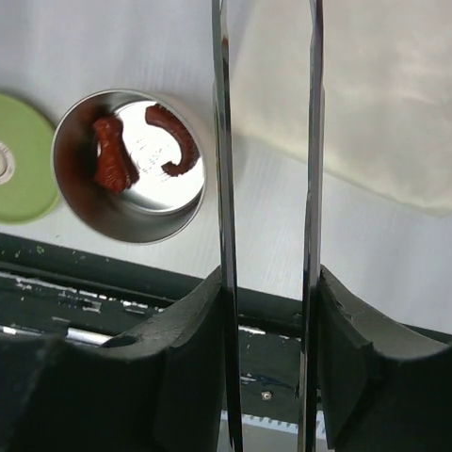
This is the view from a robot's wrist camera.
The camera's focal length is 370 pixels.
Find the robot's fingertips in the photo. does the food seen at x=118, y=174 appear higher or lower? higher
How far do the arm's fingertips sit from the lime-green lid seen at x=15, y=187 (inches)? 11.7 inches
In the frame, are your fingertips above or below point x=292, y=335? above
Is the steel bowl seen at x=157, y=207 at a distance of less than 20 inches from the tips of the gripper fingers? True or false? true
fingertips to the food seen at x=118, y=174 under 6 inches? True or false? false
